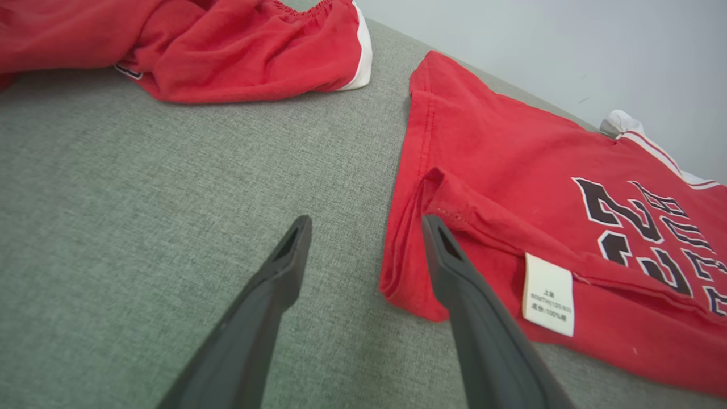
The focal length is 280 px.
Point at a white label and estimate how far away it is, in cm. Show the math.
Position in the image: (547, 295)
Opposite edges: (547, 328), (551, 263)
Span in pixels = sqrt((551 - 547)**2 + (328 - 263)**2) = 65 px
True span ~ 2.9 cm
Depth = focal length * true span / span in pixels = 280 * 2.9 / 65 = 12.5 cm
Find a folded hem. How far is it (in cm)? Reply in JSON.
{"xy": [432, 198], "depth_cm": 12.2}
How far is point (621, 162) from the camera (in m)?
0.254
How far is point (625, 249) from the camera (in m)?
0.168
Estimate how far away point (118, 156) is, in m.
0.119
